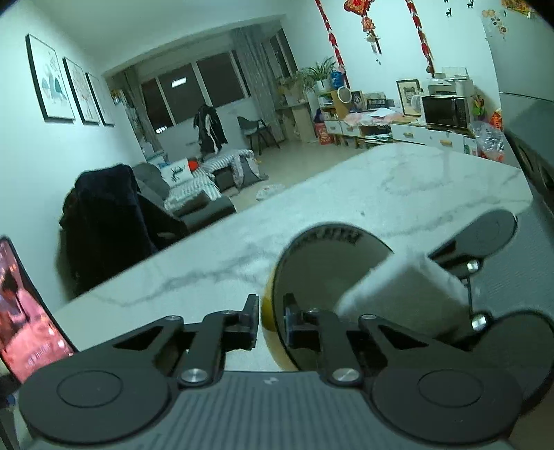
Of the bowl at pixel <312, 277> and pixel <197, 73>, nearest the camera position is the bowl at pixel <312, 277>.
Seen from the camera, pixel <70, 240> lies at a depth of 0.81 metres.
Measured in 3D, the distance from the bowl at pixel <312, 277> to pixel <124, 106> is 4.33 metres.
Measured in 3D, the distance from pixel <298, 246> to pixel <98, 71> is 3.95 metres.
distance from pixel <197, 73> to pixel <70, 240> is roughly 4.53 metres
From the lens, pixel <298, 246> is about 0.16 metres away.
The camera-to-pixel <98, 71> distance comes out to 2.33 metres.
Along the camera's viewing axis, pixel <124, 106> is 3.14 metres out.
